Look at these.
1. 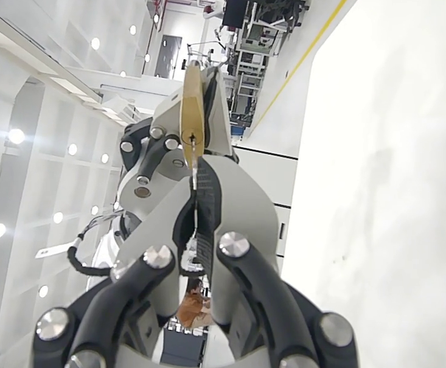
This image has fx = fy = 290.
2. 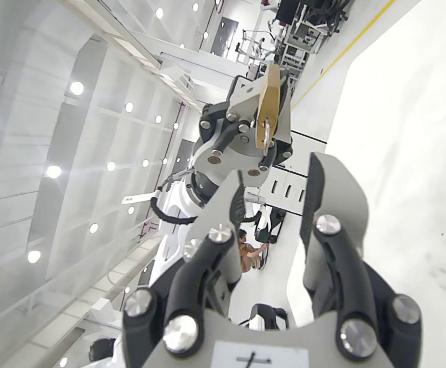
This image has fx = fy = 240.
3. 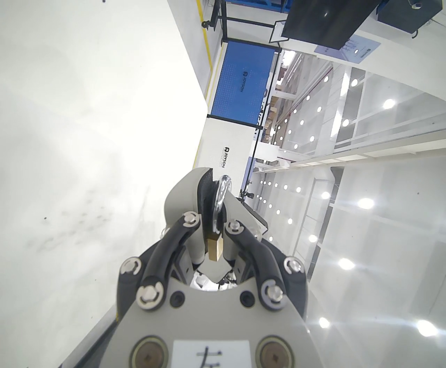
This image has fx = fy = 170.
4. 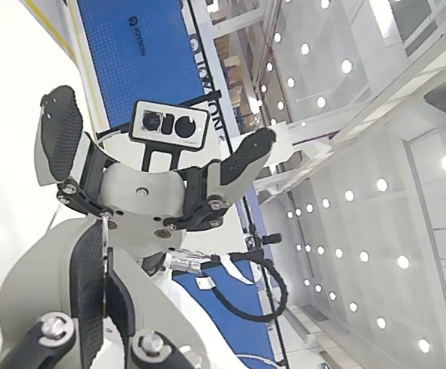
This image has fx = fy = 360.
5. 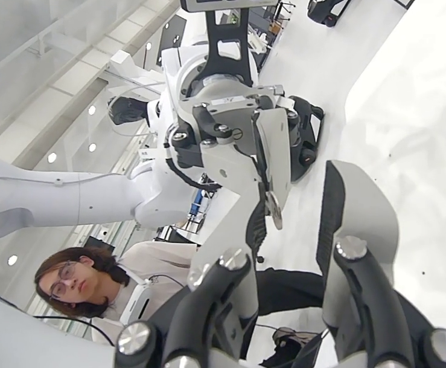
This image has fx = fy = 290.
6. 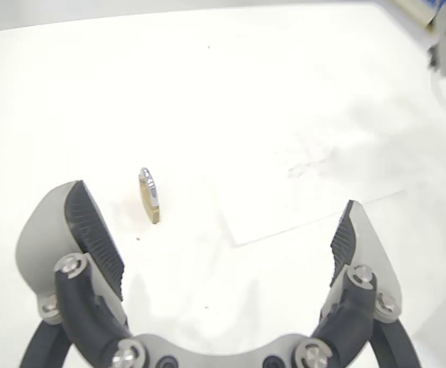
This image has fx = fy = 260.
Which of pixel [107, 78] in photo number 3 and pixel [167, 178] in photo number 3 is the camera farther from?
Pixel [167, 178] in photo number 3.

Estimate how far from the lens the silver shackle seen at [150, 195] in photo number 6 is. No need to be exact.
10 inches.

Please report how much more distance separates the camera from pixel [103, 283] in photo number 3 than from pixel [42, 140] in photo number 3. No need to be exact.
6 inches.

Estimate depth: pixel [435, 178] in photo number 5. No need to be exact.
8 inches.

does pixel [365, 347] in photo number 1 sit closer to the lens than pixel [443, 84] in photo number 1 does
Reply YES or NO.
NO.

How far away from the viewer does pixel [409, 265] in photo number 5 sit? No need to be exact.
8 inches.

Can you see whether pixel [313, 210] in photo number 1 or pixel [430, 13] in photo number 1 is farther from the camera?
Pixel [313, 210] in photo number 1.

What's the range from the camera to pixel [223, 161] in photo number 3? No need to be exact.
126 inches.

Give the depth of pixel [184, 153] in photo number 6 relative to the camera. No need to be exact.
13 inches.

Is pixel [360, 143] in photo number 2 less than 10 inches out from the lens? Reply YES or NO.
NO.

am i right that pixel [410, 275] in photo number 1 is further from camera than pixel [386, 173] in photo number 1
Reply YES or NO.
NO.

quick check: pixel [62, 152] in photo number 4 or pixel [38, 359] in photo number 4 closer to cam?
Pixel [38, 359] in photo number 4.

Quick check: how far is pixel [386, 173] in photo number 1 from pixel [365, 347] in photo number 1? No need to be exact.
6 inches.

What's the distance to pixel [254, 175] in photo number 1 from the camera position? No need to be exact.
83 inches.

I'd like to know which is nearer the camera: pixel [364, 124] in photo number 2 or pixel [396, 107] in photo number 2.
Pixel [396, 107] in photo number 2.

